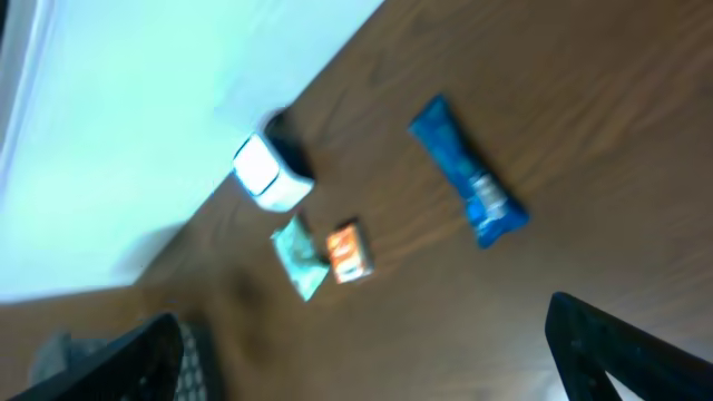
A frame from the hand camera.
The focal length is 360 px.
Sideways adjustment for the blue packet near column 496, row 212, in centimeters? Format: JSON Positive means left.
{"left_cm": -15.6}
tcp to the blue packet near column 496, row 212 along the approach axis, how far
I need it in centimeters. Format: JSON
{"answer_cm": 28.5}
